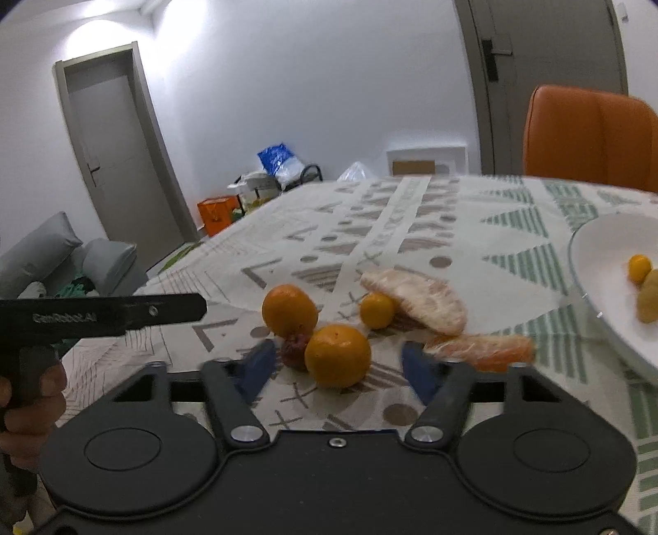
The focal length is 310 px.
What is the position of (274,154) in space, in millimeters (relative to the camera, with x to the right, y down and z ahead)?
(-400, -740, 1817)

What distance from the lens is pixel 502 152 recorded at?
133.4cm

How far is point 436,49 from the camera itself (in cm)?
119.1

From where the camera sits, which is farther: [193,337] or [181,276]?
[181,276]

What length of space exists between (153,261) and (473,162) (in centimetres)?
255.7

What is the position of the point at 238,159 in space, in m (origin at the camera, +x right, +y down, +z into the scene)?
(-0.751, -0.851, 2.138)

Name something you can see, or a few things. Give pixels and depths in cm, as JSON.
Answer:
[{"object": "plate", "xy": [592, 263], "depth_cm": 16.9}, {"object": "date", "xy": [294, 350], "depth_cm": 18.5}]

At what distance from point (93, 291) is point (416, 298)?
5.685 ft

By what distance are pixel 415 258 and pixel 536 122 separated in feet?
1.641

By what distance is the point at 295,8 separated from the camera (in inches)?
51.48

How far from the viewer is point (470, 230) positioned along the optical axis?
11.24 inches

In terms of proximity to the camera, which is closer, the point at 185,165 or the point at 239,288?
the point at 239,288

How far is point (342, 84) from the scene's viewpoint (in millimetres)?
1517

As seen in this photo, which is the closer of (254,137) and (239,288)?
(239,288)

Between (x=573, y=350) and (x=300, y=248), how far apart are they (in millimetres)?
272

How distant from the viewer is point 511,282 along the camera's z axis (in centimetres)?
21.0

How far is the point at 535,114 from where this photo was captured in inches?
18.89

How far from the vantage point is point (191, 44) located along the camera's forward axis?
168.9 cm
